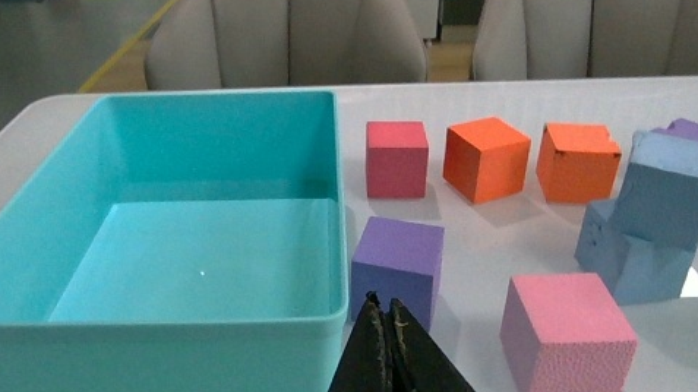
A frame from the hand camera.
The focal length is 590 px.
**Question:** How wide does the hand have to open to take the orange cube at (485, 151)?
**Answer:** 7.7 centimetres

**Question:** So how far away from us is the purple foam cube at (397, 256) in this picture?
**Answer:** 41.0 centimetres

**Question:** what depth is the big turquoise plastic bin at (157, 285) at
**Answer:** 48.3 centimetres

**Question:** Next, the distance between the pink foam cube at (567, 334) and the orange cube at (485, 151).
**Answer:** 23.3 centimetres

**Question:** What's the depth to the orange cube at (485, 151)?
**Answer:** 54.7 centimetres

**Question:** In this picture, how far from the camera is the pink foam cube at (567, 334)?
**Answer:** 34.4 centimetres

